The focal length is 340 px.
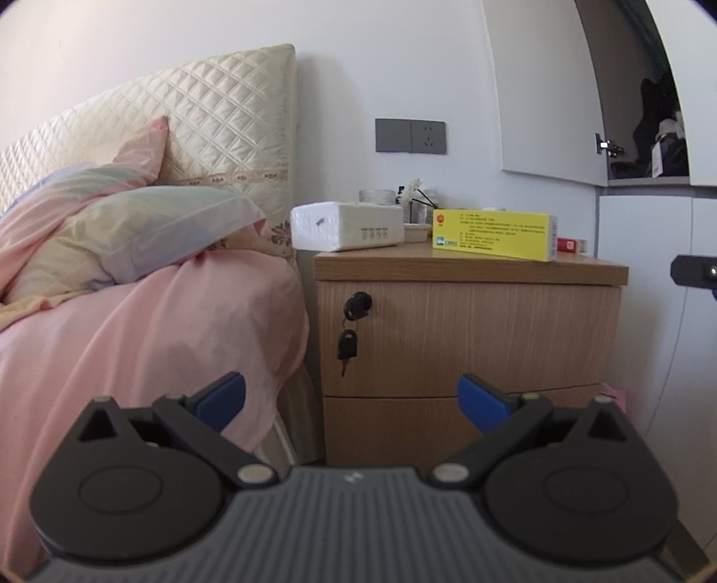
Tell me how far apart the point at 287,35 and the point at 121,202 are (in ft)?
2.202

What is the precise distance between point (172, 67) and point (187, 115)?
184 millimetres

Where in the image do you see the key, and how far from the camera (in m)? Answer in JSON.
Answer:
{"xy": [348, 345], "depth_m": 0.338}

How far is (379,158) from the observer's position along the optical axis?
2.419ft

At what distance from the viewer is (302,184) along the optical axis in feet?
2.464

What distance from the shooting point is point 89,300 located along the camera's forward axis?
21.5cm

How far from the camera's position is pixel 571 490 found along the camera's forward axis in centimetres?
4.6

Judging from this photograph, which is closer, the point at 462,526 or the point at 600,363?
the point at 462,526

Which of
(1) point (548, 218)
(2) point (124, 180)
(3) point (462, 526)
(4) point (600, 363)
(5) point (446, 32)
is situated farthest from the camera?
(5) point (446, 32)

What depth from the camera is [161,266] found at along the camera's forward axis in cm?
34.7

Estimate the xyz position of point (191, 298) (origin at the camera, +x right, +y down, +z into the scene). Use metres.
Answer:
(-0.157, 0.000, 0.289)

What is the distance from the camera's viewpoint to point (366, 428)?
394 millimetres

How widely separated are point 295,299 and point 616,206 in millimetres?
829

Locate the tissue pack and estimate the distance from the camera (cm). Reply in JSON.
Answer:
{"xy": [345, 224], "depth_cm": 37.5}

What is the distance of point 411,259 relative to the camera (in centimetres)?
33.4

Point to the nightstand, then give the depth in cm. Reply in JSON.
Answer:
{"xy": [471, 269], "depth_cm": 33.4}

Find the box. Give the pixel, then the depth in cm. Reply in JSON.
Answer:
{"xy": [493, 236], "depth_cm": 35.9}

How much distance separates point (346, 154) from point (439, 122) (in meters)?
0.245

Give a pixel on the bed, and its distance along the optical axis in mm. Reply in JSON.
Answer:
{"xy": [135, 323], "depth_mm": 200}

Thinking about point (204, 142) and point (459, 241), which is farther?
point (204, 142)

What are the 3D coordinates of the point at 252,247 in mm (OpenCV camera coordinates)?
(-202, -100, 625)

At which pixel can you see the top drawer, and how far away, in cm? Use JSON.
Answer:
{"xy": [471, 337], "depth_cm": 36.0}

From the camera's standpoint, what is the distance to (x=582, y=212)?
74.3cm
